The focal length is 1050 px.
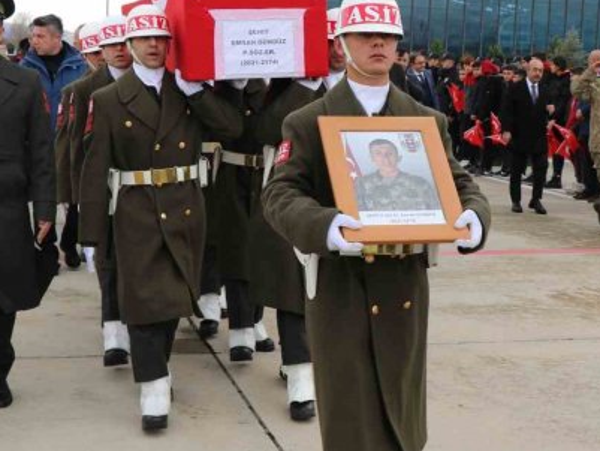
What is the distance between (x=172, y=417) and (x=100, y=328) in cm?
196

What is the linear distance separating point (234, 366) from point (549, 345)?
1986 mm

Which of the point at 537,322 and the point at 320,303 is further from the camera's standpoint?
the point at 537,322

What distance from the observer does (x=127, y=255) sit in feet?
16.5

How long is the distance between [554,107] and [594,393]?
9.82 m

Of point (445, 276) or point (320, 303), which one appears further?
point (445, 276)

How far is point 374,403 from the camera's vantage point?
3.42 meters

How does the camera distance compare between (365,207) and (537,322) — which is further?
(537,322)

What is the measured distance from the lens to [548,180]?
17.7 m

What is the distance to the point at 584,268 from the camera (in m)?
9.20

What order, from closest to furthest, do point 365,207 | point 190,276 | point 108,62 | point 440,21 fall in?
1. point 365,207
2. point 190,276
3. point 108,62
4. point 440,21

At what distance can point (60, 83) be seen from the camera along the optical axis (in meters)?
8.62

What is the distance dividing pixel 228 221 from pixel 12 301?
1.34 meters

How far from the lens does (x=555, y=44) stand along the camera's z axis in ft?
213

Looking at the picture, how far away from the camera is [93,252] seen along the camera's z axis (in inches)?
231

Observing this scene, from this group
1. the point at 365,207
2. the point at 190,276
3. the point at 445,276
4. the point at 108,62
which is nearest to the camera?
the point at 365,207

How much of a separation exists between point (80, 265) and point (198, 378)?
3.58 m

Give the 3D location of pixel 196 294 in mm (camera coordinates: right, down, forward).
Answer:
(-503, 335, 5173)

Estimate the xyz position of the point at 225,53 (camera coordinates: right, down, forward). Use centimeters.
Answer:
(-36, -84, 513)

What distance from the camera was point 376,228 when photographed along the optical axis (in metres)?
3.13

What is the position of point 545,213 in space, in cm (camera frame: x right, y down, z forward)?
(300, -15, 1280)

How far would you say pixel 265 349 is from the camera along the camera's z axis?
6355 mm

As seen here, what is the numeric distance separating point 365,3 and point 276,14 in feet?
6.02
